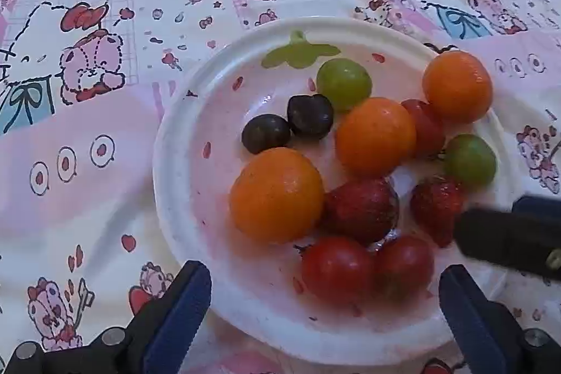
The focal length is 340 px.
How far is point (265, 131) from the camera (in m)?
0.172
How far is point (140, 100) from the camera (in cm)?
15.9
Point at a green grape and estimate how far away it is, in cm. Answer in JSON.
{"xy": [341, 78], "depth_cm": 18.3}
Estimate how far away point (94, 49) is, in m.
0.164
